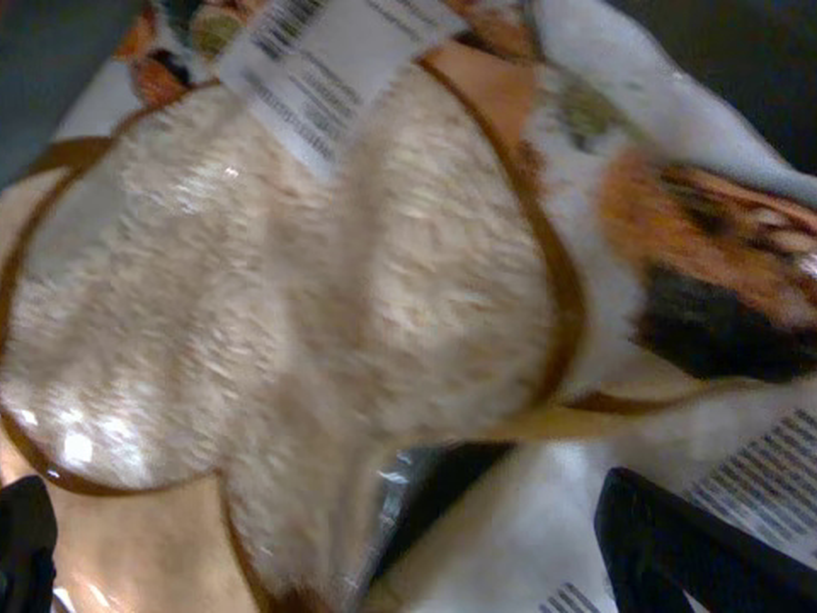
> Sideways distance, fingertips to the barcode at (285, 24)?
0.4 inches left
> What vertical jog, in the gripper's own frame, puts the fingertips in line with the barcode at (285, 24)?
2.9 inches up
